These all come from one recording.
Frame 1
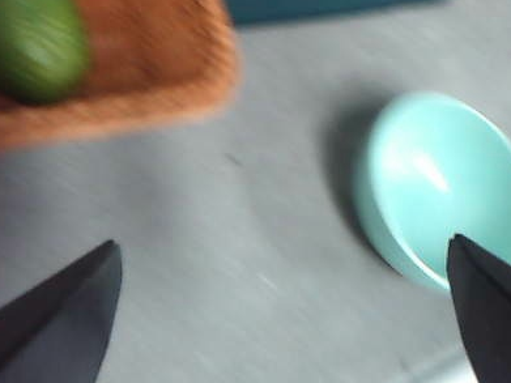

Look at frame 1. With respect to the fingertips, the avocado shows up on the left side of the frame.
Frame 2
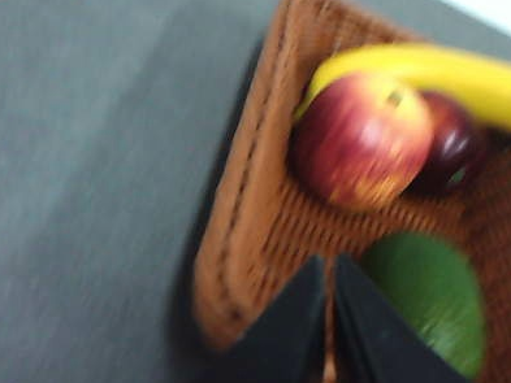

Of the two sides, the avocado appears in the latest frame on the right.
